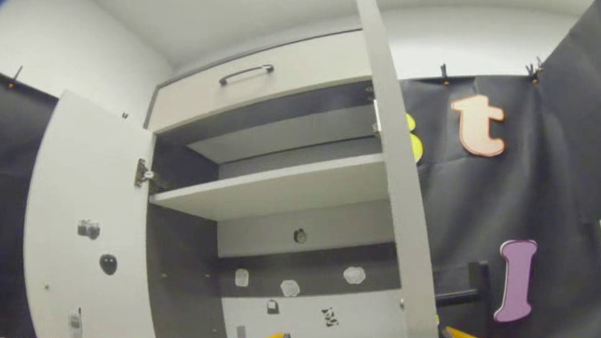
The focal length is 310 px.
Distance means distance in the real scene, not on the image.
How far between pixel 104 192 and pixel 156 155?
0.156 meters

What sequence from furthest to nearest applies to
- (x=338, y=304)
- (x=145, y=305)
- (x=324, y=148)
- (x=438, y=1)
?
(x=438, y=1)
(x=324, y=148)
(x=338, y=304)
(x=145, y=305)

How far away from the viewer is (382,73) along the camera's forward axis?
6.54 inches

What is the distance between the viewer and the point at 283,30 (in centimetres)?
209.3

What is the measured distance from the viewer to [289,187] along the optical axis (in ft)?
1.572

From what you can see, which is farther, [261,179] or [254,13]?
[254,13]

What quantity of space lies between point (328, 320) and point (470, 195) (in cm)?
58.0

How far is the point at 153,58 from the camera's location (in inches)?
79.27

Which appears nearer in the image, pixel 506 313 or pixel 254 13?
pixel 506 313

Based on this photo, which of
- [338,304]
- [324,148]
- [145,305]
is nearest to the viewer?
[145,305]

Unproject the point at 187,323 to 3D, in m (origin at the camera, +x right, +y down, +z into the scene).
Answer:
(-0.244, 0.332, 0.491)

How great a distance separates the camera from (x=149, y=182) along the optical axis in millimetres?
514

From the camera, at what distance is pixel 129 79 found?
1773 millimetres

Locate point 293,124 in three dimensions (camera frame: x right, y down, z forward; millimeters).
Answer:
(-15, -100, 580)

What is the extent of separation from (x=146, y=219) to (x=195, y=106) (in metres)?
0.252

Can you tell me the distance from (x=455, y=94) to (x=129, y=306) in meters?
1.134

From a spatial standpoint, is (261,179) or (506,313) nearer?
(261,179)

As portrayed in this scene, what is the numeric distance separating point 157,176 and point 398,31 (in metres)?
1.846

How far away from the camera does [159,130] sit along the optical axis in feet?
1.823

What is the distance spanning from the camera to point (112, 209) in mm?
419

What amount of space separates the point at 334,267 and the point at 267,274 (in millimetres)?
150

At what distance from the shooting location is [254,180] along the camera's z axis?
44.3cm

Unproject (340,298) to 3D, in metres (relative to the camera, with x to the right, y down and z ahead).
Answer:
(0.073, 0.291, 0.534)
